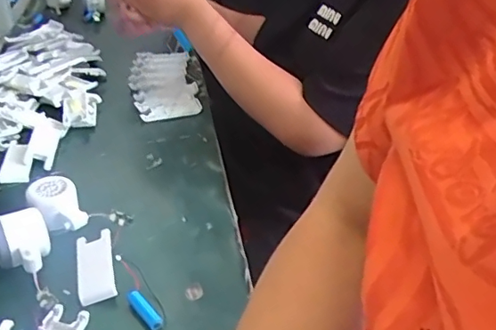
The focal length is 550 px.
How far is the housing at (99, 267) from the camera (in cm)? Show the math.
Edge pixels: (82, 236), (90, 305)
Actual size ≈ 7.6 cm
Size in pixels = √((90 − 82)² + (305 − 236)²) = 69 px
Depth = focal length × actual size ÷ size in pixels = 550 × 7.6 ÷ 69 = 60.6 cm
